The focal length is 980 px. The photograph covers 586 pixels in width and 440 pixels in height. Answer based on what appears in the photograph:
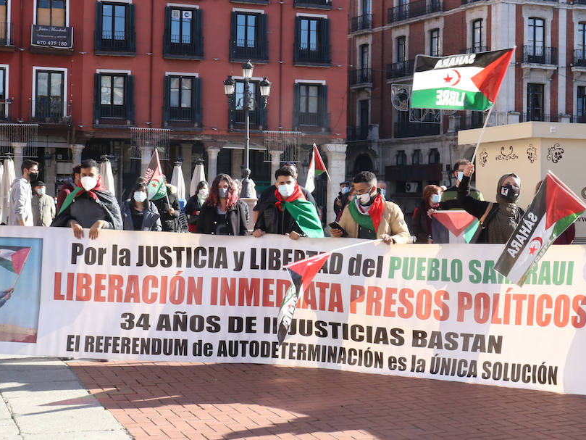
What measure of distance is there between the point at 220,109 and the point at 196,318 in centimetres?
3291

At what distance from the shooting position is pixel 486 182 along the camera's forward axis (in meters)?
12.8

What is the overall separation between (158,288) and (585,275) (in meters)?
3.42

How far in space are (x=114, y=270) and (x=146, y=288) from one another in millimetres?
311

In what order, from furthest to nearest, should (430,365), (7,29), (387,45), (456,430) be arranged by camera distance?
(387,45) → (7,29) → (430,365) → (456,430)

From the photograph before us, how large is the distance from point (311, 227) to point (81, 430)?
344cm

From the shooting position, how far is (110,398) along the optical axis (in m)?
6.97

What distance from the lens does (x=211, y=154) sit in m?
40.0

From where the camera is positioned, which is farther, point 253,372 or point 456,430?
point 253,372

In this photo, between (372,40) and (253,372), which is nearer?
(253,372)

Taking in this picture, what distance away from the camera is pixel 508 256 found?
6.81 m

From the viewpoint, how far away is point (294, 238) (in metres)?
7.97

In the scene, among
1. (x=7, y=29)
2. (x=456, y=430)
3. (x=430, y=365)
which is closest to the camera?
(x=456, y=430)

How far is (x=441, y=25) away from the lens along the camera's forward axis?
47014 mm

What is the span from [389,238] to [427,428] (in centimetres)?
203

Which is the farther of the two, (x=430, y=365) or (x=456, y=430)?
(x=430, y=365)

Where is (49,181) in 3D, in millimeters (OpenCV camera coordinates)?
(-9632, -1523, 39664)

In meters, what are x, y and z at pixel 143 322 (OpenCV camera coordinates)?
(-1.21, 0.83, 8.05)

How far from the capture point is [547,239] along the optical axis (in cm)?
654

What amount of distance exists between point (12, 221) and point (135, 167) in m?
25.8

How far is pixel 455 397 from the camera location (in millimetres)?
6952

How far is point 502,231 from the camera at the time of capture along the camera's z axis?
350 inches

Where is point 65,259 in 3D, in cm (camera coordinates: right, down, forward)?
(-186, 33, 819)
